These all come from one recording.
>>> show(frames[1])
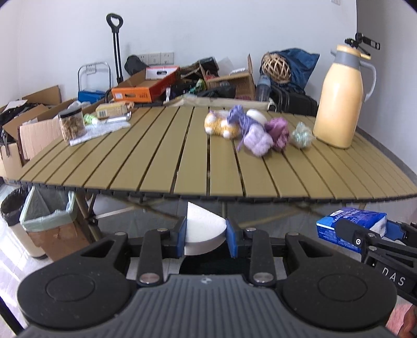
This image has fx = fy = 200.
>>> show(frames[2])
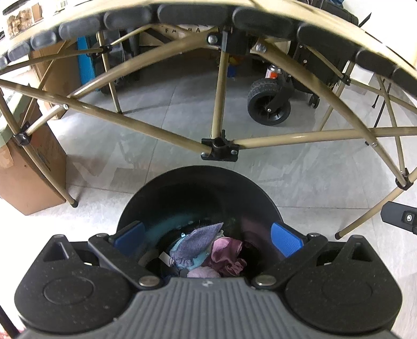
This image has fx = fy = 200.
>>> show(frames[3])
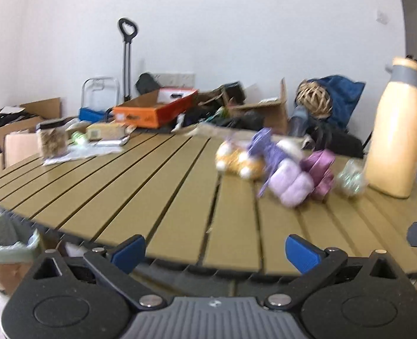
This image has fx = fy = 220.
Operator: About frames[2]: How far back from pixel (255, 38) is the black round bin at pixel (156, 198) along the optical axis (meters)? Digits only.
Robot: 0.166
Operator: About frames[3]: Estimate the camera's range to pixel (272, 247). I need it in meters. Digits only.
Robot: 0.222
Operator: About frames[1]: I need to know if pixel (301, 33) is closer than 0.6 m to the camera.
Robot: no
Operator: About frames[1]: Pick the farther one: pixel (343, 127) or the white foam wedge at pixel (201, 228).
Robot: pixel (343, 127)
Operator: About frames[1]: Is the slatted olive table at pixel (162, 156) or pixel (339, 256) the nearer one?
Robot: pixel (339, 256)
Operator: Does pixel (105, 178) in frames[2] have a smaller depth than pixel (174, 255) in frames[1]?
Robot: no
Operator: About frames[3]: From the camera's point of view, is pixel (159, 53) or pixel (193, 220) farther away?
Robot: pixel (159, 53)
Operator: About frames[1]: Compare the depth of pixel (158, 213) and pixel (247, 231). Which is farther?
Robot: pixel (158, 213)
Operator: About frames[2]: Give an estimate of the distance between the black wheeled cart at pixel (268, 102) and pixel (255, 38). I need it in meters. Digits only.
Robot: 0.620
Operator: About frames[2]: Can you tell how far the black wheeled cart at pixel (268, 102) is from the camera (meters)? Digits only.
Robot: 0.704
